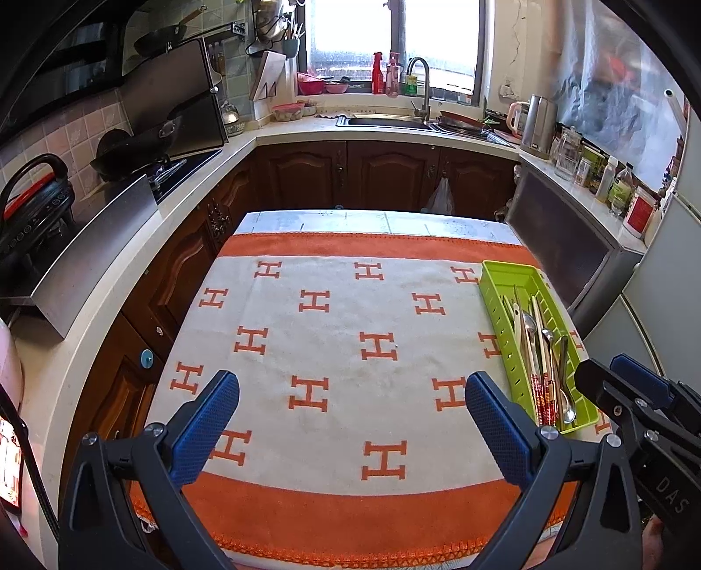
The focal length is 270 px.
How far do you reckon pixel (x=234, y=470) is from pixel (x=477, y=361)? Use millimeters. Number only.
331
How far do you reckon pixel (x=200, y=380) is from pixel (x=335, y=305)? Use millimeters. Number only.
223
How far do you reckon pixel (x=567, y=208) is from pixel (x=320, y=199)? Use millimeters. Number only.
936
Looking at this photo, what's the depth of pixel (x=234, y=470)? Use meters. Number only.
0.230
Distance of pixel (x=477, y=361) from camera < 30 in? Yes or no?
Yes.
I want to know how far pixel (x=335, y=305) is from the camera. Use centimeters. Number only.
39.9
